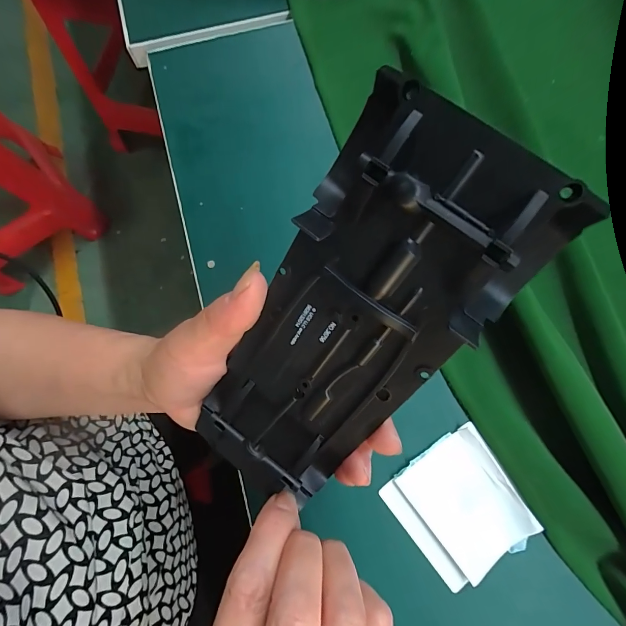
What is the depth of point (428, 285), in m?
0.122
